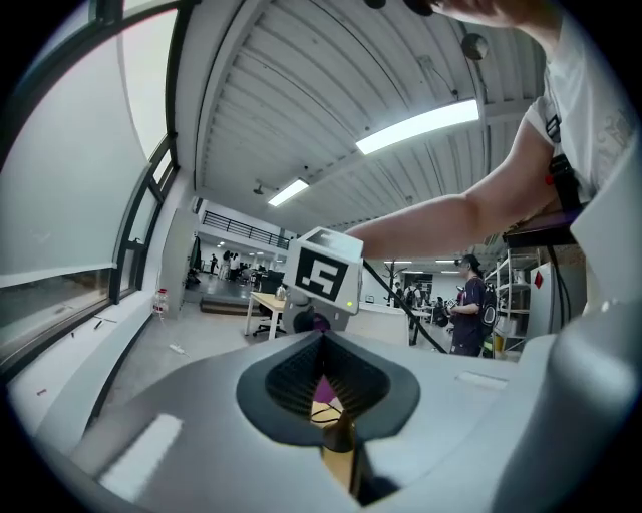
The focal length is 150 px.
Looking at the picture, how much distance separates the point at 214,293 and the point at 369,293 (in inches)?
181.35

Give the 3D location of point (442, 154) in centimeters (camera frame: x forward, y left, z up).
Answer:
(140.6, -157.1, 129.7)

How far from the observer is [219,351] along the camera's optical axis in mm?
1530

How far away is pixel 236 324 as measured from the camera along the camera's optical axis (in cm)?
260.7

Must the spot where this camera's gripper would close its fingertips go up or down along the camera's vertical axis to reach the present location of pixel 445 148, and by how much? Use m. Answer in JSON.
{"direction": "up", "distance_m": 1.371}

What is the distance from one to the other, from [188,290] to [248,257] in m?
2.622

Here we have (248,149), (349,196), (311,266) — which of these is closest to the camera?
(311,266)

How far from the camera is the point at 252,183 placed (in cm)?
291.8

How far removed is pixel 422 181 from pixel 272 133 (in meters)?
2.336

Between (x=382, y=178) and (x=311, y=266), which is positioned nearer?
(x=311, y=266)

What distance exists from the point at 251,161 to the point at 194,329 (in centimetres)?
289.5

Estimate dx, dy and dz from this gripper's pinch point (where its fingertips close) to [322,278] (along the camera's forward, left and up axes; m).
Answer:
(0.063, 0.005, 0.028)

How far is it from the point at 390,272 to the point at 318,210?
8.029 ft

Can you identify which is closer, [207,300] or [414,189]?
[414,189]

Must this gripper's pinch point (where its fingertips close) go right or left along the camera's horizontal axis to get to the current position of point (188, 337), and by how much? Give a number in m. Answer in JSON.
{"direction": "left", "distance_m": 1.809}

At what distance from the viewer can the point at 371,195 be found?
273.6 centimetres

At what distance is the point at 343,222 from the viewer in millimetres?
4225

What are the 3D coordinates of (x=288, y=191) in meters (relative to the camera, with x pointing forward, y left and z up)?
(2.404, 0.527, 1.076)

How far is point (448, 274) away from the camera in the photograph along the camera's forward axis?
15.102 ft

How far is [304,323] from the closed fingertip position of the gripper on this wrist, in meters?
0.148

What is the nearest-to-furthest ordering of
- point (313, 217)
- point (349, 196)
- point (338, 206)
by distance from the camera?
1. point (349, 196)
2. point (338, 206)
3. point (313, 217)

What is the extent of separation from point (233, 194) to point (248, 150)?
6.039 feet

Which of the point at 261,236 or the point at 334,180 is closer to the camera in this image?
the point at 334,180

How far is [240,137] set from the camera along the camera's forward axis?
171.4 centimetres

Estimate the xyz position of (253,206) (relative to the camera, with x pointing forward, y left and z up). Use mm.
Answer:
(4008, 1894, 1399)

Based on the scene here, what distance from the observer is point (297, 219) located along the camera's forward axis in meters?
4.547

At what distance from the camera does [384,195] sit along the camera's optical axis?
263.2 cm
